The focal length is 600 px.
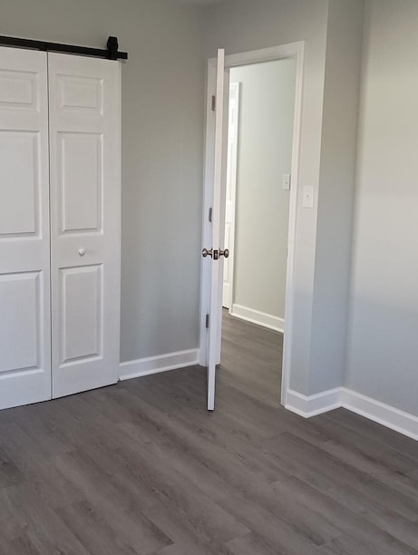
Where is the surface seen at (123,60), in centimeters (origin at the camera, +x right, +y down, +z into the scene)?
(-52, -132, 359)

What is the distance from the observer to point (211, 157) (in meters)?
4.07

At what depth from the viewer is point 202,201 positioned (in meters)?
4.22

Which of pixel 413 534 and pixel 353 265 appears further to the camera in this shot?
pixel 353 265

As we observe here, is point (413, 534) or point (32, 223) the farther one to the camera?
point (32, 223)

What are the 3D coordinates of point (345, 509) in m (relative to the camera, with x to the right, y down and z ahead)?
(0.59, 1.00, 2.64)

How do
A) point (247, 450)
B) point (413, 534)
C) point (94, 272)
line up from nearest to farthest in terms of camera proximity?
1. point (413, 534)
2. point (247, 450)
3. point (94, 272)

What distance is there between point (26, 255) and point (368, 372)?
2091 millimetres

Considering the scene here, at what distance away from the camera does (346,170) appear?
134 inches

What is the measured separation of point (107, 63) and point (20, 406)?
2.09 metres

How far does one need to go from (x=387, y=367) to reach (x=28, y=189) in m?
2.26

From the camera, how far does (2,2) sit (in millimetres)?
3192

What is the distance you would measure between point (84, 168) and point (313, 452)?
6.73 feet

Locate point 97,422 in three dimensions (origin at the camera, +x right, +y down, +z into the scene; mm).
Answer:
(-624, 808, 3403)

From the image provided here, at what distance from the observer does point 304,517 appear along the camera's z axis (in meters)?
2.57

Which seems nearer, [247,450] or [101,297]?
[247,450]

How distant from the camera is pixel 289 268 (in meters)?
3.52

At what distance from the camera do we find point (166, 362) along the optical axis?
167 inches

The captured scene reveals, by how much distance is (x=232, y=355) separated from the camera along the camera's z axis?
4596 millimetres

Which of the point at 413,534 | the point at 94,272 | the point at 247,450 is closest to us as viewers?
the point at 413,534

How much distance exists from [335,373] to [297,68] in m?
1.79

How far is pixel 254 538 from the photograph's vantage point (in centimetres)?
242

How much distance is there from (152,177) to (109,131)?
470 millimetres
